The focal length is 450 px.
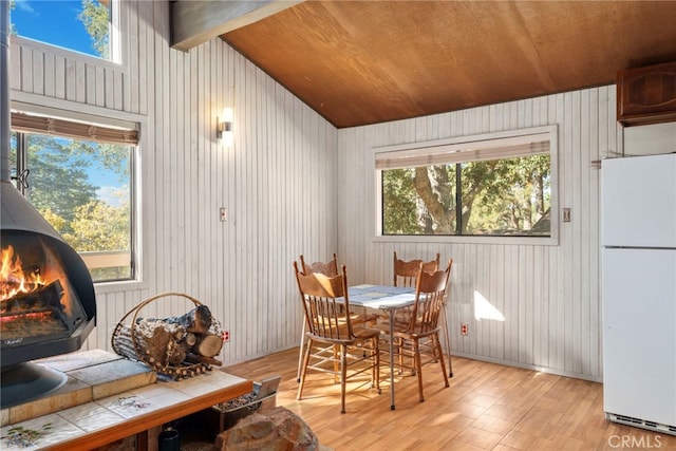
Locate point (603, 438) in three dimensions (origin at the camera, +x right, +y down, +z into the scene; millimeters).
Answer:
(1600, 1285, 2721)

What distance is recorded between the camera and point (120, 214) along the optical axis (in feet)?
11.6

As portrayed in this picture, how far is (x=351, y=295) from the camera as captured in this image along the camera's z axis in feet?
12.5

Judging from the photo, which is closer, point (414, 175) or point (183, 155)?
point (183, 155)

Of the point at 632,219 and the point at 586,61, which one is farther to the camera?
the point at 586,61

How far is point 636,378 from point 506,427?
0.88 metres

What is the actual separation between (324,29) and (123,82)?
166cm

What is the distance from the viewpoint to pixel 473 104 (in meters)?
4.29

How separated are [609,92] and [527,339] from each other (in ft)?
7.15

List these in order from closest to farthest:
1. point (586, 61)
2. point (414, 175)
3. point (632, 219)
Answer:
point (632, 219) → point (586, 61) → point (414, 175)

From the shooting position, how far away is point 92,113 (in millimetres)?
3297

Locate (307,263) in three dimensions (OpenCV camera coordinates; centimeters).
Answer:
(-34, 43, 509)

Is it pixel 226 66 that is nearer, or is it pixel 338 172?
pixel 226 66

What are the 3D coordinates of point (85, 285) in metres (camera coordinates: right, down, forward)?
(-1.20, 0.28, 2.14)

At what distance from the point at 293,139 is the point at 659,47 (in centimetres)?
324

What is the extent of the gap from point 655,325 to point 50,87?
4234 mm

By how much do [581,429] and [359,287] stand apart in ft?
6.70

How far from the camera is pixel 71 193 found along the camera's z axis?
3.27 m

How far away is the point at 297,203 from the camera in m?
4.92

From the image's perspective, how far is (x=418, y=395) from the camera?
3.45 m

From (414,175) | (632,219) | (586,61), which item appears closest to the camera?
(632,219)

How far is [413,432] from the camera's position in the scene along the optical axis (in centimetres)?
283

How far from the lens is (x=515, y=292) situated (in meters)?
4.11
